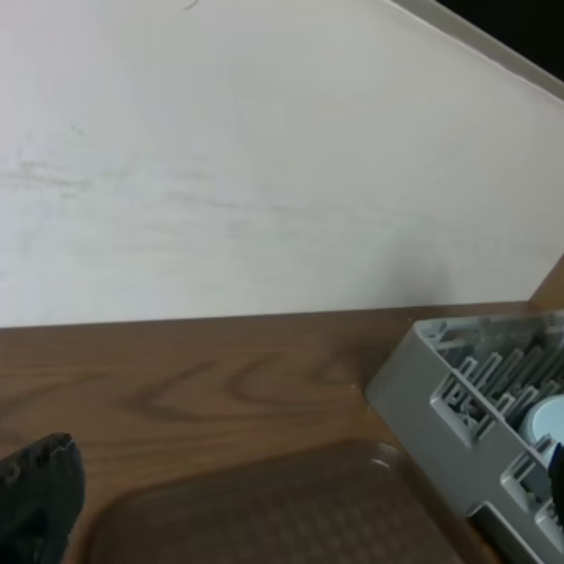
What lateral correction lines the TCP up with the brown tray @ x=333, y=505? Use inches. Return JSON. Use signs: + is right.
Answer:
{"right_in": 0.5}
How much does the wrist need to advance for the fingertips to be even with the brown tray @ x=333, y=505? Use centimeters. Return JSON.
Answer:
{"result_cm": 23.2}
